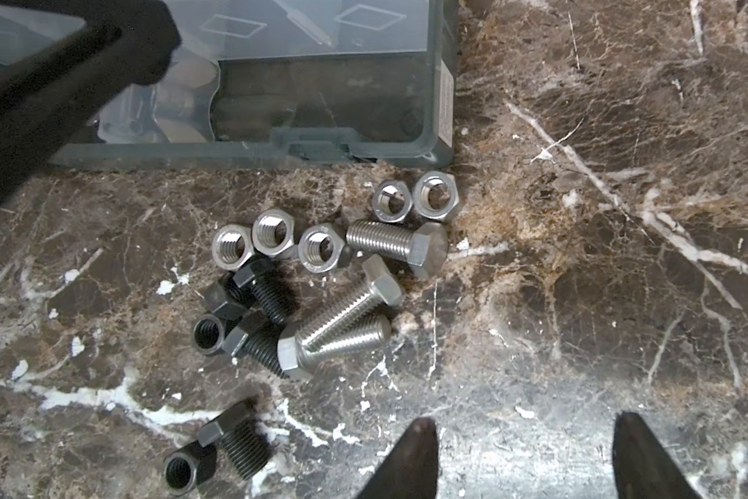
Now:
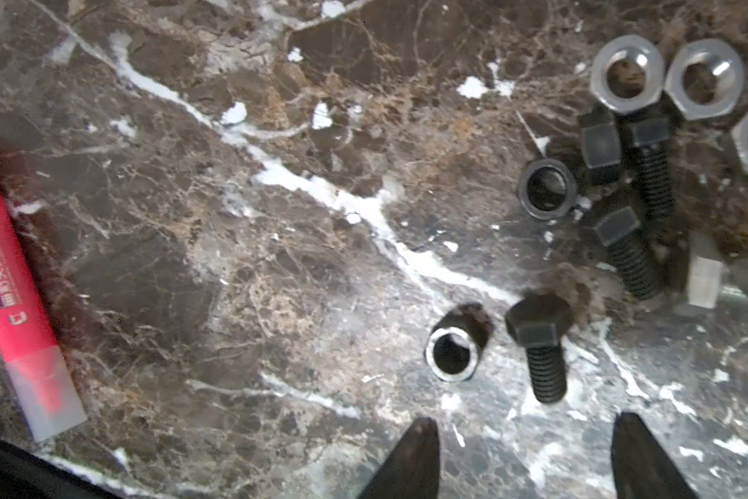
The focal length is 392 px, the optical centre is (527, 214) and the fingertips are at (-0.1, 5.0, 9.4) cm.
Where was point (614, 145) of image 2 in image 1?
[221, 293]
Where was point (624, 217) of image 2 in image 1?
[235, 334]
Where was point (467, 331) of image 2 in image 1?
[185, 452]
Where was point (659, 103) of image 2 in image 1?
[254, 255]
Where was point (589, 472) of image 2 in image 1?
out of view
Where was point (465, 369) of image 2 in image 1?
[188, 481]
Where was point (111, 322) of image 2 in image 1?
out of view
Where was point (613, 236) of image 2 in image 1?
[233, 349]
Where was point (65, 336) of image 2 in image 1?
out of view
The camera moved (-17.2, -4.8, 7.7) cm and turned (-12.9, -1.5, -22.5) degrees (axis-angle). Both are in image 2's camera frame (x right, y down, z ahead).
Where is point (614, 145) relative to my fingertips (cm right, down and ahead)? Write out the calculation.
In image 1: (221, 293)
Lens distortion: small
Without the rotation = (221, 293) rotated by (12.9, 1.5, 22.5) degrees = (243, 85)
Disparity in x = 243 - 614 = -371 px
Pixels from centre = 243 - 527 = -284 px
Depth = (focal length * move right - pixels from centre * move ahead) / disparity = (392 * (-17.2) - (-284) * 7.7) / (-371) = (-6742.4 - (-2186.8)) / (-371) = -4555.6 / (-371) = 12.3 cm
Right of the camera ~ 2.7 cm
Down from the camera ~ -2.0 cm
Offset = (right, down, depth) - fingertips = (2.7, -2.0, 12.3) - (-0.1, 5.0, 9.4) = (2.8, -7.0, 2.9) cm
Would closing now pinch that exact spot? no
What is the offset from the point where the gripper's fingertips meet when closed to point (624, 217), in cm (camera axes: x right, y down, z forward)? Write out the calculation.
In image 1: (235, 334)
Lens distortion: small
Without the rotation = (235, 334) rotated by (12.9, 1.5, 22.5) degrees = (247, 129)
Disparity in x = 247 - 624 = -377 px
Pixels from centre = 247 - 527 = -280 px
Depth = (focal length * move right - pixels from centre * move ahead) / disparity = (392 * (-17.2) - (-280) * 7.7) / (-377) = (-6742.4 - (-2156)) / (-377) = -4586.4 / (-377) = 12.2 cm
Right of the camera = (x - centre x) * depth / focal length = (624 - 527) * 12.2 / 392 = 3.0 cm
Down from the camera = (y - centre y) * depth / focal length = (217 - 214) * 12.2 / 392 = 0.1 cm
Offset = (right, down, depth) - fingertips = (3.0, 0.1, 12.2) - (-0.1, 5.0, 9.4) = (3.1, -4.9, 2.8) cm
Would closing now pinch that exact spot? no
